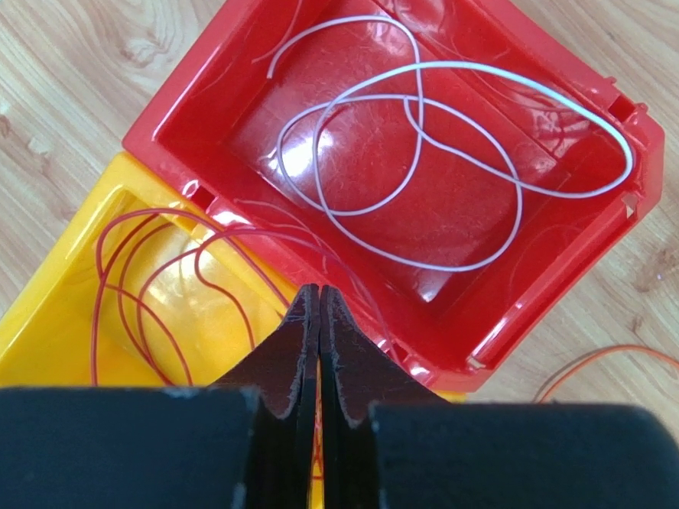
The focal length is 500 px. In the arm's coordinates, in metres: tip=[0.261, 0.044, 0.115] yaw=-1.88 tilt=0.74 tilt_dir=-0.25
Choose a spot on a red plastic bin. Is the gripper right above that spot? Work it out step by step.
Red plastic bin: at (459, 316)
Going straight down, the gripper lands at: (326, 274)
Gap right in the picture: about 0.063 m
Gap up in the picture: about -0.031 m
Picture right, in the arm's axes = (cos(yaw), sin(yaw)) = (cos(-1.88), sin(-1.88)) = (-0.304, -0.953)
Picture up, in the arm's axes = (-sin(yaw), cos(yaw)) = (0.953, -0.304)
Move = gap right * picture right + gap up * picture up = 0.063 * (-0.304, -0.953) + (-0.031) * (0.953, -0.304) = (-0.049, -0.051) m
Goal = tip + move = (0.261, 0.044) + (-0.049, -0.051) = (0.212, -0.007) m
Length of the move = sqrt((-0.049)^2 + (-0.051)^2) = 0.071 m
Lined up (within 0.02 m)? 0.071 >= 0.02, so no
